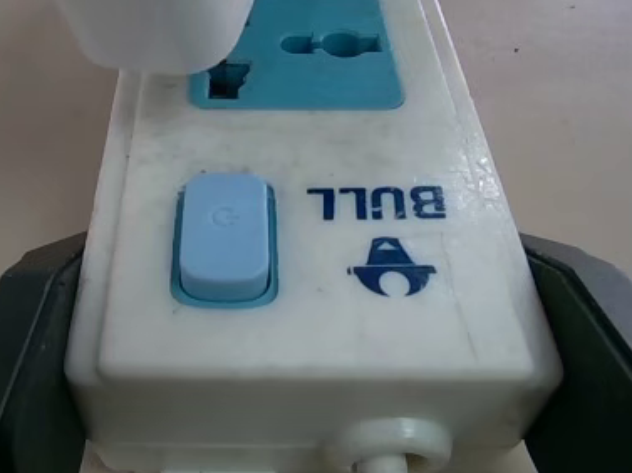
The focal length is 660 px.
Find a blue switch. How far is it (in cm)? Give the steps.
Pixel: (222, 239)
Edges: (173, 240), (275, 240)
Size in the image = 275 − 173 = 102 px
Physical size ≈ 1.3 cm
Depth = focal length × physical size ÷ size in the image = 660 × 1.3 ÷ 102 = 8.4 cm
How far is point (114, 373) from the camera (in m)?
0.075
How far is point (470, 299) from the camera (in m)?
0.080
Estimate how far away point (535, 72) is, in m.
0.170
